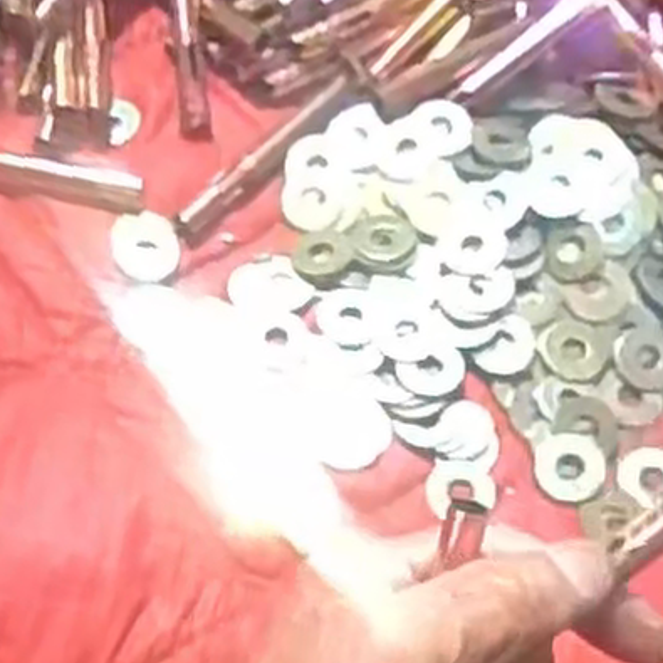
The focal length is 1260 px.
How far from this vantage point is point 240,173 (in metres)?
0.445

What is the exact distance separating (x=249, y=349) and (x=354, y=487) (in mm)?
59

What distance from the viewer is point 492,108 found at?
0.467 meters

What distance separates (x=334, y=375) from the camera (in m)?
0.414

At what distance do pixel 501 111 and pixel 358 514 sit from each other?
0.531 ft

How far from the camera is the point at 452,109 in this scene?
45.6cm

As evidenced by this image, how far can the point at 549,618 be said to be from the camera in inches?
11.20

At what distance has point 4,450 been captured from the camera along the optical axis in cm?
38.6

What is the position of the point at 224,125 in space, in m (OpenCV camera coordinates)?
(-0.038, -0.072, 0.454)

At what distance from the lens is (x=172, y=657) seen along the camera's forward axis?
365mm

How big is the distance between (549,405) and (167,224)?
14.2 cm

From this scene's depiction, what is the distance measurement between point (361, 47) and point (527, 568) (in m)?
0.239

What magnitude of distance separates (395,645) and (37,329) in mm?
190

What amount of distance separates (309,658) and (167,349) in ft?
0.516

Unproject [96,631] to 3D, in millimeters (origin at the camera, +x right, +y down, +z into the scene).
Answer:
(-70, 89, 364)

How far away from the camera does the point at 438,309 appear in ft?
1.391

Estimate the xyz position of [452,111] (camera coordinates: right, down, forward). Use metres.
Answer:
(0.041, -0.075, 0.456)

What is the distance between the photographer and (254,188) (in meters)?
0.445
